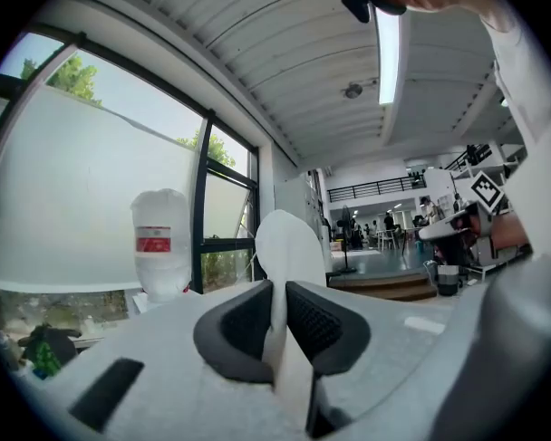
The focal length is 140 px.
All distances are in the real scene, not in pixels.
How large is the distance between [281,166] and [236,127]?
94.2 centimetres

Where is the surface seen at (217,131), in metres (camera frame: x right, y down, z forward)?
(-0.724, -1.100, 1.440)

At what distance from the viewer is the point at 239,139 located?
1.746 meters

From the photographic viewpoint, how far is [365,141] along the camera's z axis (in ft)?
7.203

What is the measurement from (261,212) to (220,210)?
586 millimetres

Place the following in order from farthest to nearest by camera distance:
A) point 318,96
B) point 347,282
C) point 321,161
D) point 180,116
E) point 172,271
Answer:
point 321,161
point 347,282
point 318,96
point 180,116
point 172,271

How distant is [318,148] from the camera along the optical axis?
2.556 metres

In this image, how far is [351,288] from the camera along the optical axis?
2.077m

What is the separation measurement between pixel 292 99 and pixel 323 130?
868 millimetres

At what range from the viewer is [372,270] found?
99.14 inches

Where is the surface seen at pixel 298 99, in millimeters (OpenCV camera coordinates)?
(305, -1627, 1433)

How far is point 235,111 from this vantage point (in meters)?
1.324

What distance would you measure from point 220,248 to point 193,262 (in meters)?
0.323

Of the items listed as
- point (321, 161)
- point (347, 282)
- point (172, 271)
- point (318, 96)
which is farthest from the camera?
point (321, 161)

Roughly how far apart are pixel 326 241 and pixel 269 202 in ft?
4.355

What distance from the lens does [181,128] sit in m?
1.012

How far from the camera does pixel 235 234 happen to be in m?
1.765

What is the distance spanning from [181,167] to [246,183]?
86.7 centimetres

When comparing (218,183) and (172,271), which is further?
(218,183)

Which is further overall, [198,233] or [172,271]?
[198,233]

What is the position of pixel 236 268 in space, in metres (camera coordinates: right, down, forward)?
(-0.477, 0.599, 1.625)

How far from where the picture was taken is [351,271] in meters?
2.644
